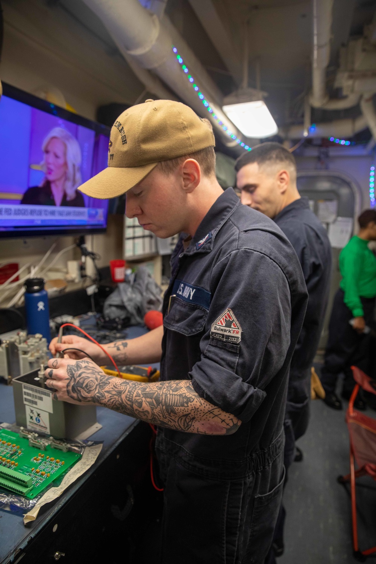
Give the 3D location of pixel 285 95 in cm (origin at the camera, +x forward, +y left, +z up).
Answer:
(386, -114, 217)

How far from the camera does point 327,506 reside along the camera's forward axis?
2.16 m

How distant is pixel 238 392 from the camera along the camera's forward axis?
70cm

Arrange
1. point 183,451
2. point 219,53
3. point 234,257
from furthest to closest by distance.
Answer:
point 219,53 > point 183,451 > point 234,257

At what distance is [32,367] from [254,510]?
95cm

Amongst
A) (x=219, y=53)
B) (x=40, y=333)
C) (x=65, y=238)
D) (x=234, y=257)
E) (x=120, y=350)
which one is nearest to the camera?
(x=234, y=257)

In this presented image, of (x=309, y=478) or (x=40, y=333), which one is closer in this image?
(x=40, y=333)

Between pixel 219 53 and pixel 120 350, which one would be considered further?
pixel 219 53

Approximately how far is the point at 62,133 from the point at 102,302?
1.10m

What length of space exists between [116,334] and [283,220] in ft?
3.78

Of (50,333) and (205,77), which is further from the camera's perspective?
(205,77)

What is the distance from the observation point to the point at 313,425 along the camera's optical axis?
305cm

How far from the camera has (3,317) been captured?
1.74m

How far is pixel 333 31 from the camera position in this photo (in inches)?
104

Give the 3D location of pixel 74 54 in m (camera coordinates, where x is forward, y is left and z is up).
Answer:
(2.14, 0.73, 1.47)

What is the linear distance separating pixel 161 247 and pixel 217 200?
214 cm

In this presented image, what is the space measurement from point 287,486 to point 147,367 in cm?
160

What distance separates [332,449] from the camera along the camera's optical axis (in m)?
2.73

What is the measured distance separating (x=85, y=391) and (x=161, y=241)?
2250 millimetres

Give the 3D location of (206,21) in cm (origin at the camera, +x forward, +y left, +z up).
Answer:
(215, -12, 169)

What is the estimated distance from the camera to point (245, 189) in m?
1.91

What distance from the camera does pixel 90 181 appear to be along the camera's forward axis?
3.02ft

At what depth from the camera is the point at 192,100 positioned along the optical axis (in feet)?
7.87
